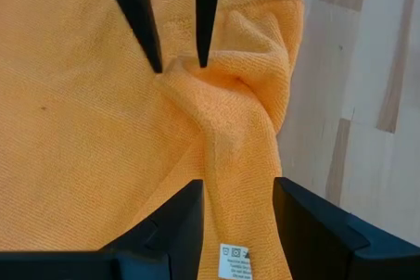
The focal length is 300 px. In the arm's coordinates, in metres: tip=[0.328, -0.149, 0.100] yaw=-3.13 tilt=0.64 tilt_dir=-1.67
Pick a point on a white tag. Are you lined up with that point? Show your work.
White tag: pixel (233, 262)
Going straight down, the gripper lands at: (214, 208)
Offset right in the picture: about 0.013 m
Offset up in the picture: about -0.033 m
Picture right, in the arm's axes = (cos(yaw), sin(yaw)) = (cos(-3.13), sin(-3.13)) = (-1.000, -0.012)
Picture up, in the arm's axes = (-sin(yaw), cos(yaw)) = (0.012, -1.000)
Move = offset right * picture right + offset up * picture up = 0.013 * (-1.000, -0.012) + (-0.033) * (0.012, -1.000) = (-0.013, 0.033) m
Goal = tip + move = (0.328, -0.149) + (-0.013, 0.033) = (0.315, -0.116) m
Length of the move = sqrt((-0.013)^2 + 0.033^2) = 0.035 m
Lined up (within 0.02 m)? 0.035 >= 0.02, so no
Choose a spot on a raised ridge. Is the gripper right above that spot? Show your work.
Raised ridge: pixel (187, 80)
Going straight down, the gripper lands at: (214, 208)
Offset right in the picture: about -0.019 m
Offset up in the picture: about 0.073 m
Picture right, in the arm's axes = (cos(yaw), sin(yaw)) = (cos(-3.13), sin(-3.13)) = (-1.000, -0.012)
Picture up, in the arm's axes = (-sin(yaw), cos(yaw)) = (0.012, -1.000)
Move = offset right * picture right + offset up * picture up = -0.019 * (-1.000, -0.012) + 0.073 * (0.012, -1.000) = (0.020, -0.073) m
Goal = tip + move = (0.328, -0.149) + (0.020, -0.073) = (0.348, -0.222) m
Length of the move = sqrt(0.020^2 + (-0.073)^2) = 0.076 m
Lined up (within 0.02 m)? 0.076 >= 0.02, so no
